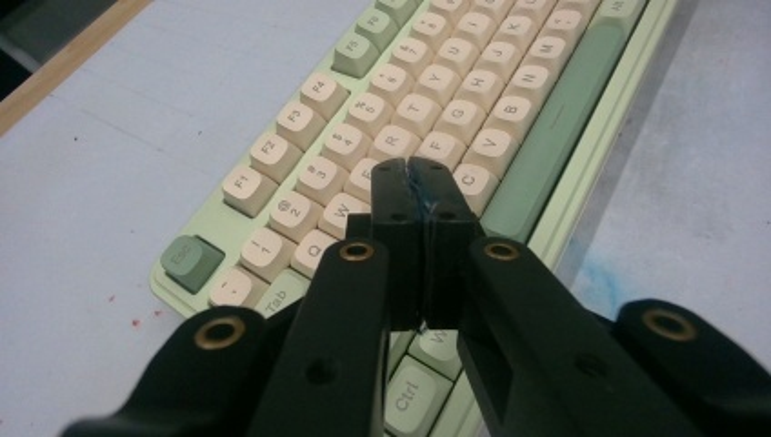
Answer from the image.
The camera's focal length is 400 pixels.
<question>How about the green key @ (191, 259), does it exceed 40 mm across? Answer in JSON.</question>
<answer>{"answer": false}</answer>
